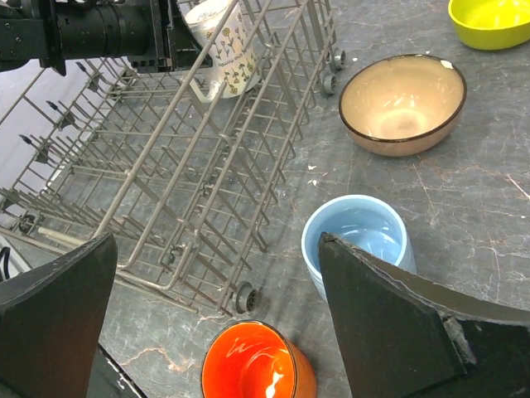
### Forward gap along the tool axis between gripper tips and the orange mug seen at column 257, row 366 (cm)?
1.2 centimetres or so.

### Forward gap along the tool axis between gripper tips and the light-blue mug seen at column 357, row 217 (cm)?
13.7 centimetres or so.

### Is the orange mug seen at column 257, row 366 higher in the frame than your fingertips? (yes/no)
No.

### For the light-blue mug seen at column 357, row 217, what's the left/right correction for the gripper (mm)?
It's 143 millimetres to the right.

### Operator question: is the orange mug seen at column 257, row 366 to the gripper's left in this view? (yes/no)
no

